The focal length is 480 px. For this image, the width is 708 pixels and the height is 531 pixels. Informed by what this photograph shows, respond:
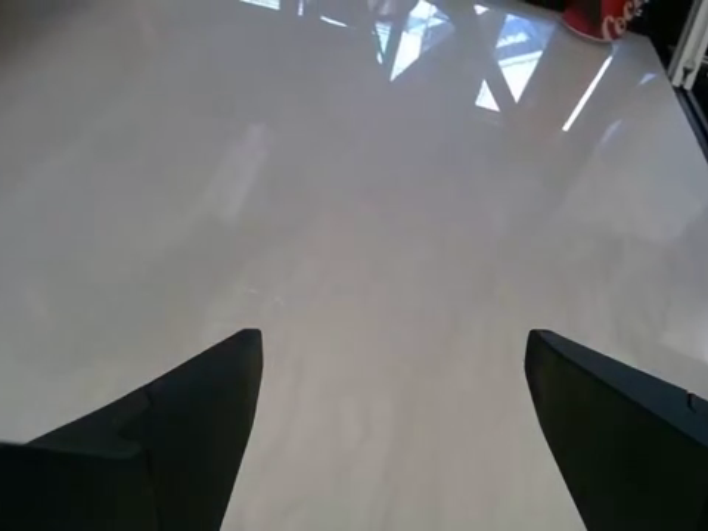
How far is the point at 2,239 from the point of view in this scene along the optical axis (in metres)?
0.219

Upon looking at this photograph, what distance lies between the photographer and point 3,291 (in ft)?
0.666

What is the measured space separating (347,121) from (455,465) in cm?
23.3

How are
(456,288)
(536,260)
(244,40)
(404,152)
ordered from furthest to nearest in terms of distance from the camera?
(244,40)
(404,152)
(536,260)
(456,288)

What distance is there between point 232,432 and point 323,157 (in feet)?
0.788

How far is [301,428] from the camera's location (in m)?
0.193

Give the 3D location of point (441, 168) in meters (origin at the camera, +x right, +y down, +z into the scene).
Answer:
(0.058, -0.064, 0.321)

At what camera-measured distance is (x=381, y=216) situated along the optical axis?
0.923ft

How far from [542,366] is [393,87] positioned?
320mm

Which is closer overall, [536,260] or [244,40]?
[536,260]

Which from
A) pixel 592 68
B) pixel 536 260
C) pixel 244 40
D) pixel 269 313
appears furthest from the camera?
pixel 592 68

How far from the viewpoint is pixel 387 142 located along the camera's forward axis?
0.328 m

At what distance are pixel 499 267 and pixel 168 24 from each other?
1.029ft

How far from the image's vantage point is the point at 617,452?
0.245 feet

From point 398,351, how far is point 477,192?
13.7 cm

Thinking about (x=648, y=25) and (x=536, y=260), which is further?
(x=648, y=25)

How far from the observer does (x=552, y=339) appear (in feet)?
0.318

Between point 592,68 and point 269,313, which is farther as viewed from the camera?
point 592,68

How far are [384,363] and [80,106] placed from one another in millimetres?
243

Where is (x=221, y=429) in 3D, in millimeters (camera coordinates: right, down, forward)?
(-23, 28, 81)

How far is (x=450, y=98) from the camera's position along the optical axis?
15.05 inches

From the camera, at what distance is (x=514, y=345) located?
24.2cm

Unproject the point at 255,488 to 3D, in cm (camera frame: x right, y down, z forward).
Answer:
(-3.7, 8.4, 17.5)
